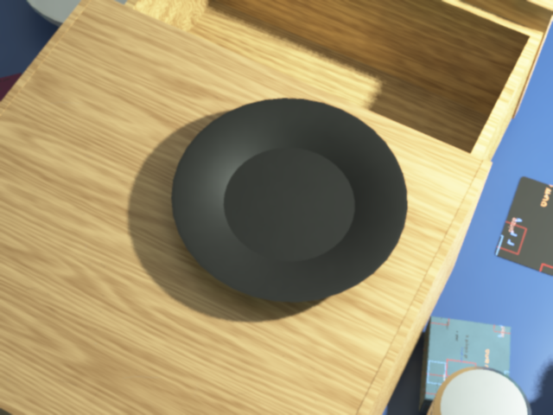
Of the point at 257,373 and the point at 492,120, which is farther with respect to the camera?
the point at 492,120

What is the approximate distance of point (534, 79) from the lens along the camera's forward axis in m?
1.022

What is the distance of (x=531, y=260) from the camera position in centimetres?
92.5

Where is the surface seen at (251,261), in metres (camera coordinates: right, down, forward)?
(-0.017, 0.036, 0.722)

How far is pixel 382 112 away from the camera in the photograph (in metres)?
0.987

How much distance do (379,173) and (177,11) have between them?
1.028 feet

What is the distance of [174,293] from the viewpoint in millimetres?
718

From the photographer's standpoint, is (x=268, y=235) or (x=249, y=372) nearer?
(x=249, y=372)

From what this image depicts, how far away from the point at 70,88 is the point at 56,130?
0.037 metres

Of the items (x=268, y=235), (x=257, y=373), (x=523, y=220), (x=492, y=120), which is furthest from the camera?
(x=523, y=220)

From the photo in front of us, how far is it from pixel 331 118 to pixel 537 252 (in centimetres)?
26.0

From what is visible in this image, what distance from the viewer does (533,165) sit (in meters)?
0.974

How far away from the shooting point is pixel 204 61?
814mm

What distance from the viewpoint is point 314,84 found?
1001 millimetres

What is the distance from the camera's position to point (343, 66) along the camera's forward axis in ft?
3.320

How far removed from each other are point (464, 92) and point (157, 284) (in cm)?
38.8

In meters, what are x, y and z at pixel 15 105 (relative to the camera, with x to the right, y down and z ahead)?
(-0.189, -0.074, 0.790)

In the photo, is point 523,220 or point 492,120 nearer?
point 492,120

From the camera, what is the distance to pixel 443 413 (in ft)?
2.392

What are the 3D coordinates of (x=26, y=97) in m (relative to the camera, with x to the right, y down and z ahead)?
(-0.182, -0.080, 0.793)

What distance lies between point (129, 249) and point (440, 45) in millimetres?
360

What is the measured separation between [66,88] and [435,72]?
346 millimetres

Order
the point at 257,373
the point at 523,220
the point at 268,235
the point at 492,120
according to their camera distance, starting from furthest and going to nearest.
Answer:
1. the point at 523,220
2. the point at 492,120
3. the point at 268,235
4. the point at 257,373
